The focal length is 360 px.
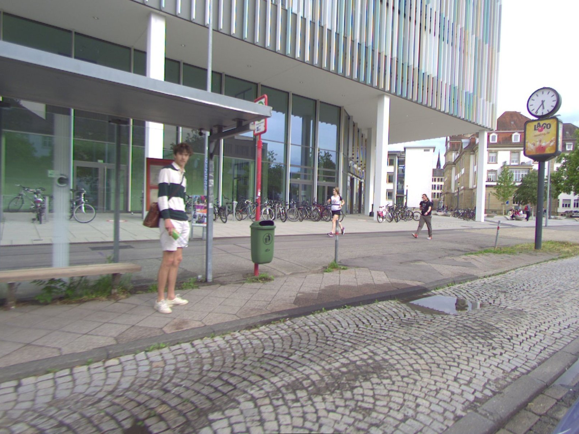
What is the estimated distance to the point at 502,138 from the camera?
7597 centimetres

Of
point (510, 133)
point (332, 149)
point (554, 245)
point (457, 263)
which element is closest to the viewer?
point (457, 263)

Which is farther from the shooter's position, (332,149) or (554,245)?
(332,149)

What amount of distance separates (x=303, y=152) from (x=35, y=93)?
2598cm

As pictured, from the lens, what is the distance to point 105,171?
16.3 feet

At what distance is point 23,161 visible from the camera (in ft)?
51.2

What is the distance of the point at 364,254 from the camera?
906 centimetres

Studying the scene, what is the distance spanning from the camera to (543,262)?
9351mm

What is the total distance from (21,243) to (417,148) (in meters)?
71.1

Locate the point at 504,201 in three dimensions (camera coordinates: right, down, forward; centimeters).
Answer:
(3850, -261, 6247)

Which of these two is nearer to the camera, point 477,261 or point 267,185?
point 477,261

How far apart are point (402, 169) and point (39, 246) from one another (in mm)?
70628

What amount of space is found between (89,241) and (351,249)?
263 inches

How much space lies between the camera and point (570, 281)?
7249 mm

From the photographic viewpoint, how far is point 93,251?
25.6ft

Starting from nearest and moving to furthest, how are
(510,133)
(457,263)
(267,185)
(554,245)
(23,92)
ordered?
(23,92) < (457,263) < (554,245) < (267,185) < (510,133)

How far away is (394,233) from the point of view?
584 inches

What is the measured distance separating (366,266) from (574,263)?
21.2ft

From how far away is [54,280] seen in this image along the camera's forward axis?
4362 millimetres

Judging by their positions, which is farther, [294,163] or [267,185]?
[267,185]

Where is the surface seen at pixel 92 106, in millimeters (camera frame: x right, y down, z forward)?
(-2496, -1351, 4685)

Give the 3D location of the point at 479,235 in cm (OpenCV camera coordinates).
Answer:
(861, 81, 1586)

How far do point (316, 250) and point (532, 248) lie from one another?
26.0ft
